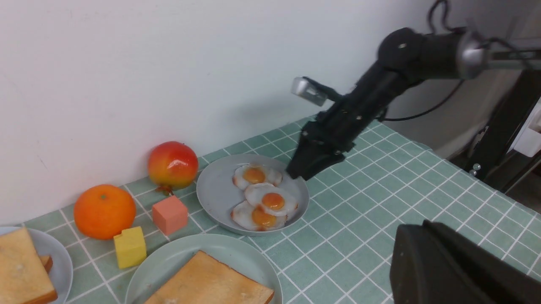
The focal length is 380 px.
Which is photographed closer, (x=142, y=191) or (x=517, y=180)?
(x=142, y=191)

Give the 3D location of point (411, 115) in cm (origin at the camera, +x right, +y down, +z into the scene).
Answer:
(49.1, -14.7, 135.0)

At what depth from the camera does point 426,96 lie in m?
1.332

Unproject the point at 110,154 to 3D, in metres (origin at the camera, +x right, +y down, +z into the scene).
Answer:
(-0.237, -0.003, 0.558)

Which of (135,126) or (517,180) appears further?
(517,180)

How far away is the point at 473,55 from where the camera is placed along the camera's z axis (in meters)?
0.428

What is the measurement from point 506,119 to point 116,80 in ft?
2.348

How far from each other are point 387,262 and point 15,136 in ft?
1.727

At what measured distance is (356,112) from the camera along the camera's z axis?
51.0 cm

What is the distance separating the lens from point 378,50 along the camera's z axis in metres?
0.500

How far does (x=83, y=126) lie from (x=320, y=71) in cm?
48.2

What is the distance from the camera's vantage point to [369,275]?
55.0cm

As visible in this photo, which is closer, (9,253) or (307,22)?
(9,253)

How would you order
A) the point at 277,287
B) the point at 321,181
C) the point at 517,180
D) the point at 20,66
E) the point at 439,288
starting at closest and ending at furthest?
1. the point at 439,288
2. the point at 20,66
3. the point at 277,287
4. the point at 321,181
5. the point at 517,180

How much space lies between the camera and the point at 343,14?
74.9cm

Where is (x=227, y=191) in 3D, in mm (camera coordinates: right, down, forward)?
(-76, 58, 641)

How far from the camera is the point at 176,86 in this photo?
573 millimetres

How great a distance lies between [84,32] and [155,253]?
0.922 ft

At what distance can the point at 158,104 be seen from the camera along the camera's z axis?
1.862 feet

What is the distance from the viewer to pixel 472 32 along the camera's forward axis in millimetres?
433

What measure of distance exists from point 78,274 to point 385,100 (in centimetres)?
44.8

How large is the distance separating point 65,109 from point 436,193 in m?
0.636

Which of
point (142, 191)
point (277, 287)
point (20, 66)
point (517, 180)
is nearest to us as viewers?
point (20, 66)
